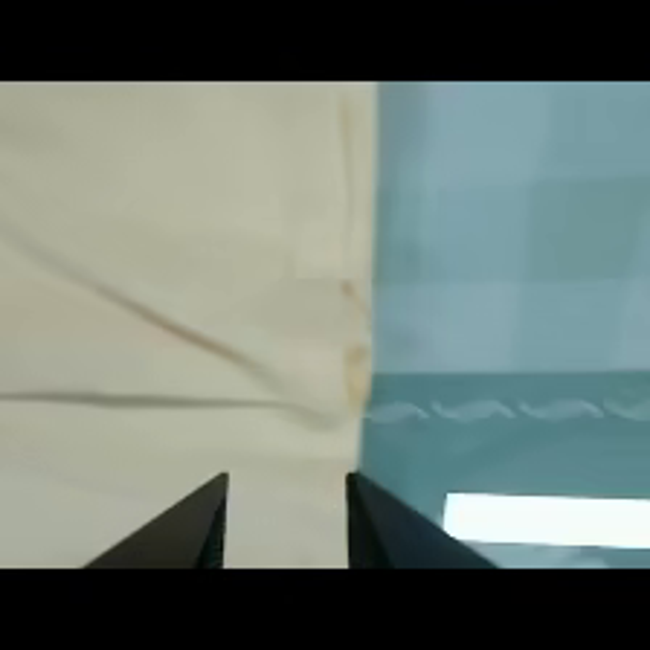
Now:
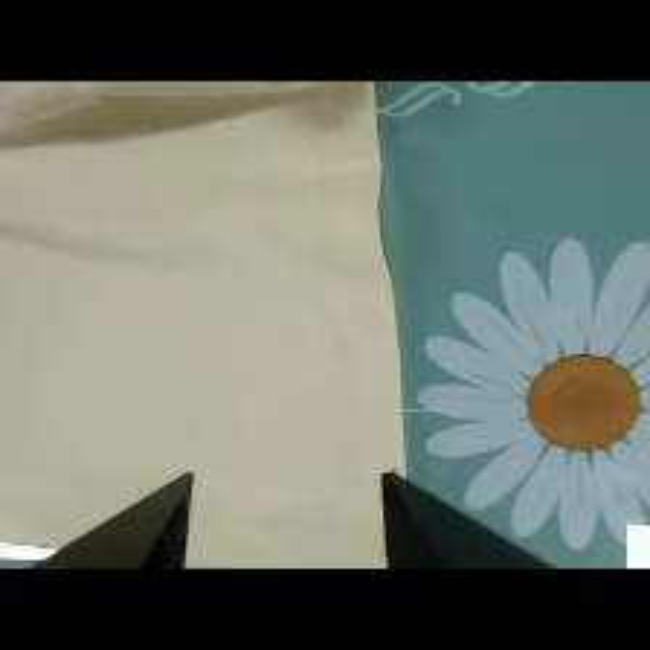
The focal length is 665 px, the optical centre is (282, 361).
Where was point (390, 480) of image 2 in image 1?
on the gripper
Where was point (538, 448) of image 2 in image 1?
out of view
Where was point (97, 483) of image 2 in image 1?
out of view
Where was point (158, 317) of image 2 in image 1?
hidden
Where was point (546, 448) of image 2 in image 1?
out of view
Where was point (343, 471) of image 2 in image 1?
out of view
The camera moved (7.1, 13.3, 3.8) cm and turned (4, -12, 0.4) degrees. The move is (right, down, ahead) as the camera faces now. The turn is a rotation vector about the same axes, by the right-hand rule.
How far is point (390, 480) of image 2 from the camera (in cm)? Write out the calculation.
Same point in image 1: it moves with the camera, so can't triangulate
Depth by eye ≈ 18.9 cm
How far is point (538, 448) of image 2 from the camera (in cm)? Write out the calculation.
Same point in image 1: out of view, so can't triangulate
Depth by eye ≈ 25.7 cm
